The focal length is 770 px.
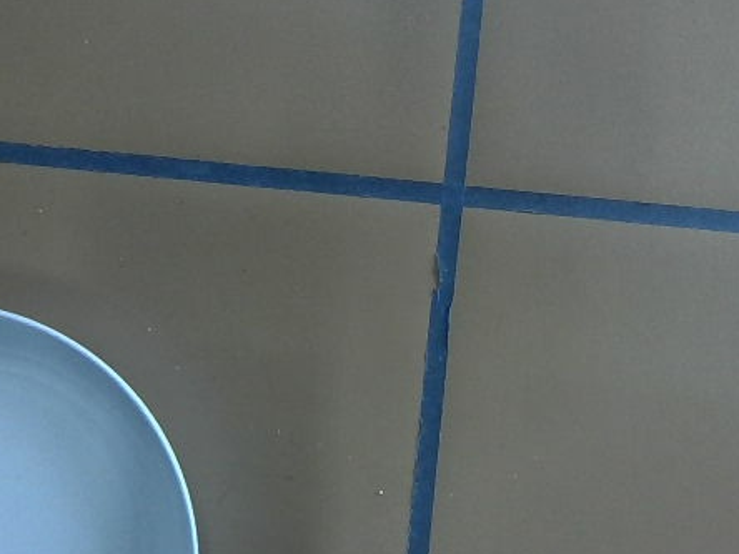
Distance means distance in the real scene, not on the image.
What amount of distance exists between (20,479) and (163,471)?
0.235 feet

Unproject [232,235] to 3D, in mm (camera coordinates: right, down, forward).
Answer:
(-64, -20, 363)

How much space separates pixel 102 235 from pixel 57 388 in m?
0.072

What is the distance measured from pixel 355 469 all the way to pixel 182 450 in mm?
82

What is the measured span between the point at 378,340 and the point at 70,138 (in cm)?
17.3

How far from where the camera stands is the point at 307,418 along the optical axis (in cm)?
36.3

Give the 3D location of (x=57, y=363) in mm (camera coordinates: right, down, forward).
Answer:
(-139, 38, 353)

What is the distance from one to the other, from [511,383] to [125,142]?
213mm

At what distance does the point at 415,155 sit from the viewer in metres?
0.358

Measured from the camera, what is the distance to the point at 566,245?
1.168ft

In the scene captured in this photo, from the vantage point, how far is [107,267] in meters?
0.367

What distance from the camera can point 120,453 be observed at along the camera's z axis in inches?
14.10

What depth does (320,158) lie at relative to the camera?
36.0cm

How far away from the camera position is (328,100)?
360 mm

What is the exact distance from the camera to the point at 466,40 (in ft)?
1.169

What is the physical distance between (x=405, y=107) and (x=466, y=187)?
4.7 cm

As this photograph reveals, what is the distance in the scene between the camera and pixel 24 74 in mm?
366

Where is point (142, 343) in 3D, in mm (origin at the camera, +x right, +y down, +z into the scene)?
(-106, 31, 367)
